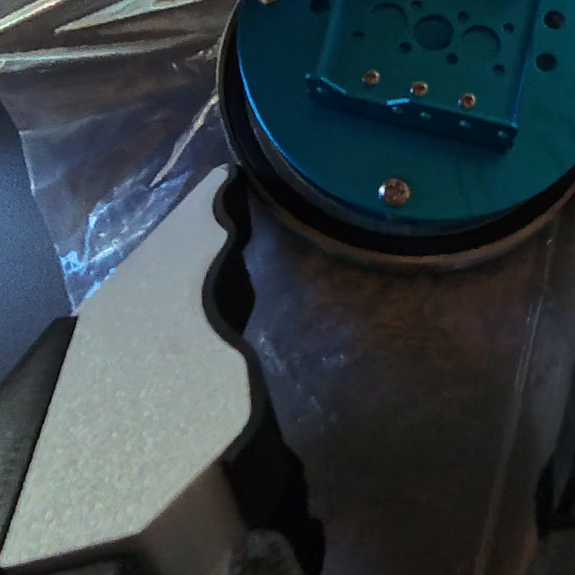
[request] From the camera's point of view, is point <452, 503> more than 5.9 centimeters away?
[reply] yes
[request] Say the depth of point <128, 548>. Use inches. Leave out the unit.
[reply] 2.7
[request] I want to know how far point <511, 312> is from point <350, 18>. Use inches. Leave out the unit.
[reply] 3.0
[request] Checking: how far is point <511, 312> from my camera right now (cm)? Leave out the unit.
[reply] 13.6
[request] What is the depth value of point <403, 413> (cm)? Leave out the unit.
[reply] 13.9
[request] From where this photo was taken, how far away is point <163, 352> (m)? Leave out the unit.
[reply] 0.090
